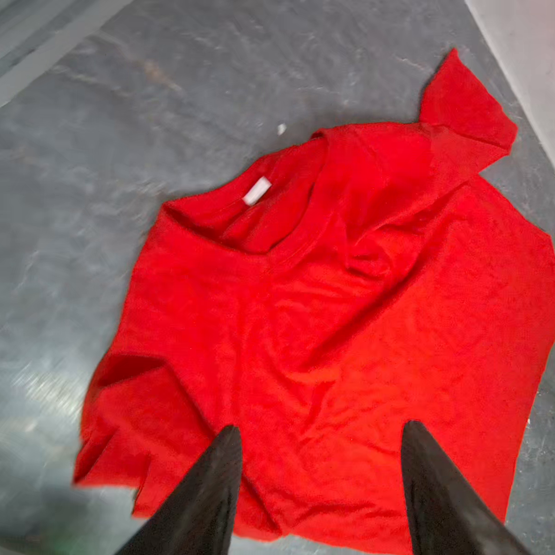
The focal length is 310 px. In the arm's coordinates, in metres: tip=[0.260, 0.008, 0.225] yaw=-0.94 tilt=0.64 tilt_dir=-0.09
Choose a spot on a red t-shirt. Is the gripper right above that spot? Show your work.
Red t-shirt: at (330, 312)
Spot straight below the gripper: (214, 330)
Error right in the image ≈ 0.119 m
Error up in the image ≈ 0.009 m
Image right, in the arm's axes = (cos(yaw), sin(yaw)) = (cos(-0.94), sin(-0.94)) = (0.590, -0.808)
Image up, in the arm's axes = (-sin(yaw), cos(yaw)) = (0.808, 0.590)
Move = error right * image right + error up * image up = 0.119 * (0.590, -0.808) + 0.009 * (0.808, 0.590) = (0.077, -0.091) m
Goal = tip + move = (0.260, 0.008) + (0.077, -0.091) = (0.337, -0.083) m
Distance to move = sqrt(0.077^2 + (-0.091)^2) = 0.119 m
Lined up (within 0.02 m)? 0.119 >= 0.02, so no
